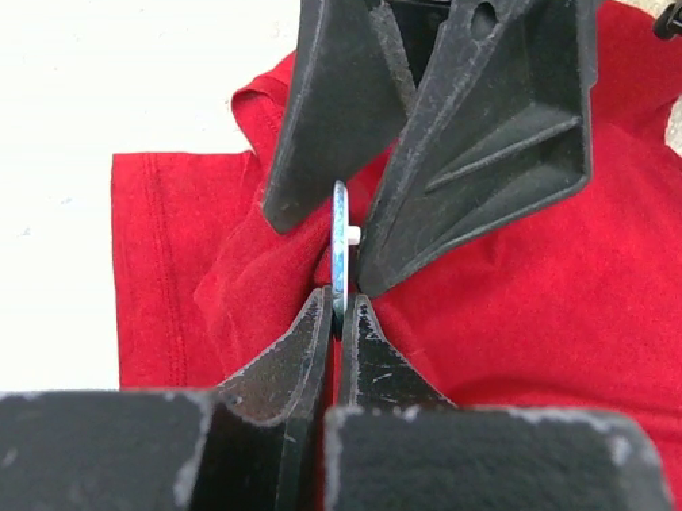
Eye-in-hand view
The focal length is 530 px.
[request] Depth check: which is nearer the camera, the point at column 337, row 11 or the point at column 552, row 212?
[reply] The point at column 337, row 11 is closest.
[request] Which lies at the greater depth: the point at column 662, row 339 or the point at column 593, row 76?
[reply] The point at column 662, row 339 is farther.
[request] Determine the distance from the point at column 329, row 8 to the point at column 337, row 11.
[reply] Somewhere around 0.3 centimeters.
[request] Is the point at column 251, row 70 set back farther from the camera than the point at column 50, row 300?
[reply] Yes
